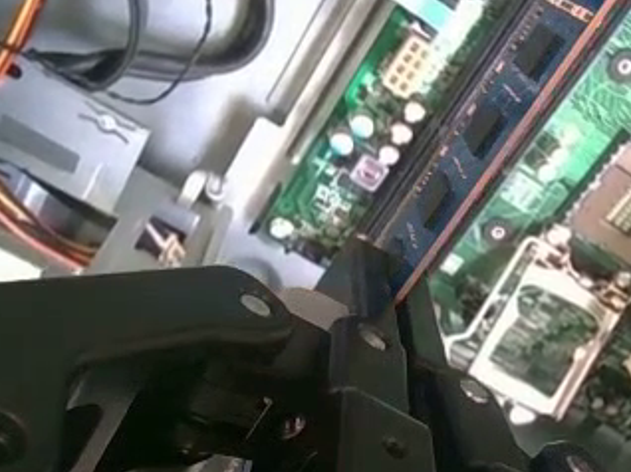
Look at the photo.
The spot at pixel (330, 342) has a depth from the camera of 118 mm.
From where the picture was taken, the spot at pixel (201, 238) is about 284 mm away.
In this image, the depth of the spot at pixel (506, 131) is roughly 142 mm.
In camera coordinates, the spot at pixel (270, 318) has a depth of 112 mm.
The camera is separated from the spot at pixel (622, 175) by 295 mm.
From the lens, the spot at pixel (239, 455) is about 109 mm away.
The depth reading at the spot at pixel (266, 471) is 107 mm.
